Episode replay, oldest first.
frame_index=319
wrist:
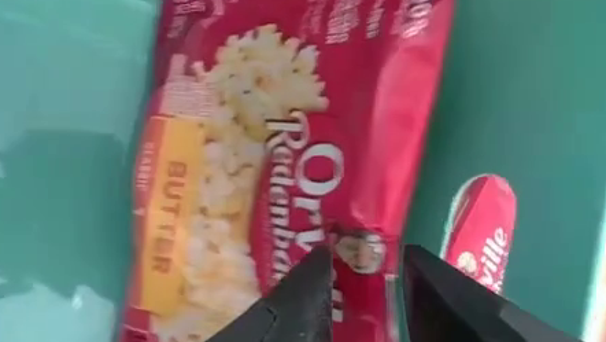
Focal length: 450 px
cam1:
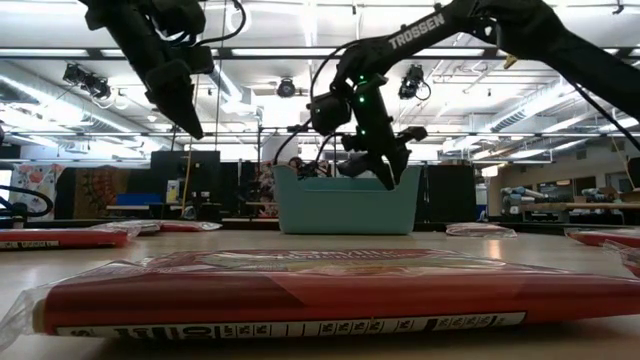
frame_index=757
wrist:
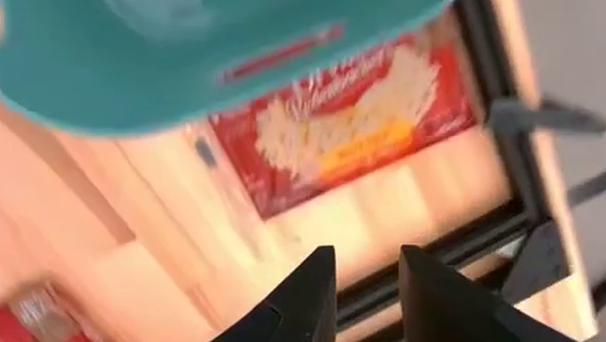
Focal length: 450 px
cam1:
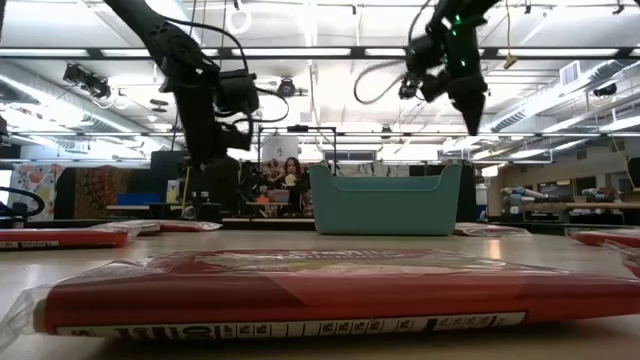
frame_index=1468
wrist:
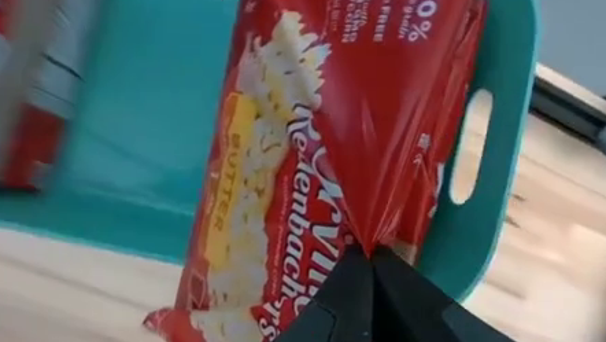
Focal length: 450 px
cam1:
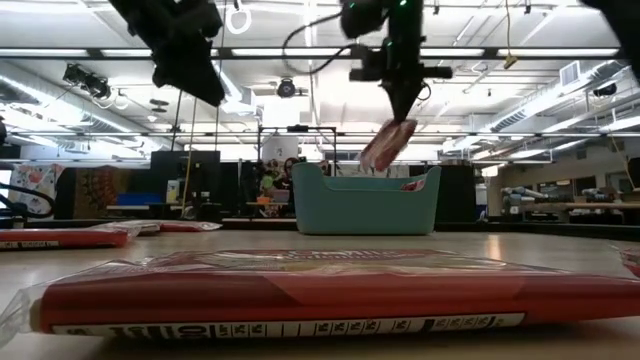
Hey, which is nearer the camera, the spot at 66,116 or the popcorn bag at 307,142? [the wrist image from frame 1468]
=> The popcorn bag at 307,142
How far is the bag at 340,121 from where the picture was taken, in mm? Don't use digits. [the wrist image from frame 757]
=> Two hundred ninety-five millimetres
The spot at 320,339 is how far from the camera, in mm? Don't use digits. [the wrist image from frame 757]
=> Seventy-one millimetres
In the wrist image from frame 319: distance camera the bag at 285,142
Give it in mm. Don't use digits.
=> One hundred twenty-four millimetres
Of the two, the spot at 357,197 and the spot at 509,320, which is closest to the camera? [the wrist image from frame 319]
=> The spot at 509,320
